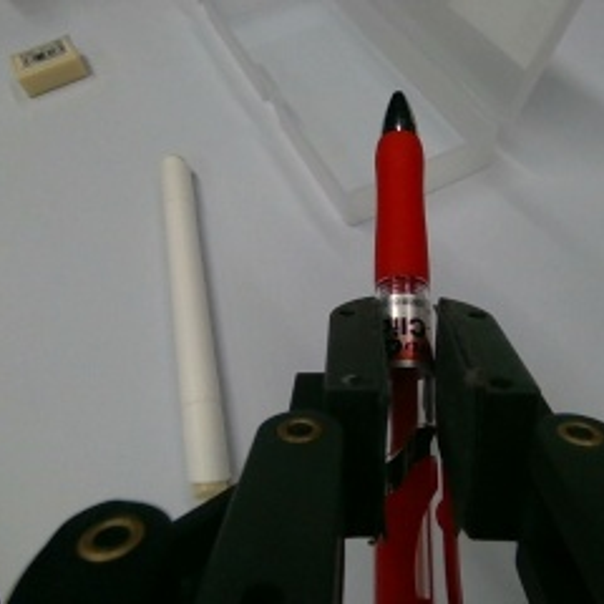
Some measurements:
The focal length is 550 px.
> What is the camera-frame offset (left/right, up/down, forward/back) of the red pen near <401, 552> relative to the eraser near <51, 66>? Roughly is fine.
0.16 m right; 0.16 m down; 0.20 m back.
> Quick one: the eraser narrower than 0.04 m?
Yes.
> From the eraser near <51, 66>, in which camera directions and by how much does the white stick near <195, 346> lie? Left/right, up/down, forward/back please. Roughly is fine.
0.10 m right; 0.14 m down; 0.09 m back.
